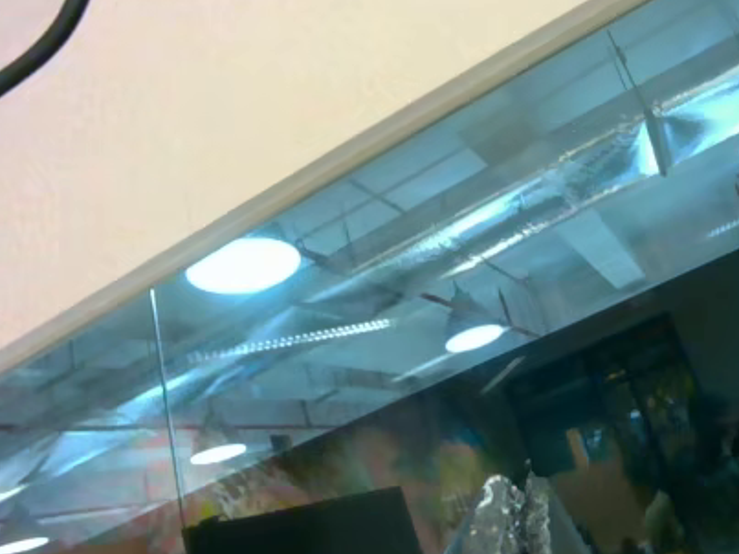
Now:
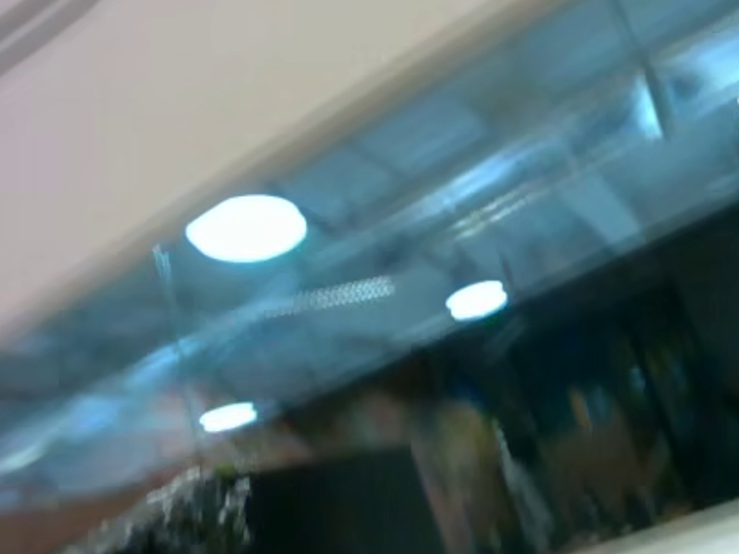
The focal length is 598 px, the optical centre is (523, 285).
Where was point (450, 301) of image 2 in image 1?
[450, 344]
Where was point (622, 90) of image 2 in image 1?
[622, 133]
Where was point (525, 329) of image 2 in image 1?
[523, 368]
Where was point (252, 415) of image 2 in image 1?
[243, 454]
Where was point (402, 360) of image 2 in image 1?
[399, 401]
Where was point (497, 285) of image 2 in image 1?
[498, 328]
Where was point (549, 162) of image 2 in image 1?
[549, 201]
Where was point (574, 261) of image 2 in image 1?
[574, 301]
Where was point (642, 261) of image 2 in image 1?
[642, 303]
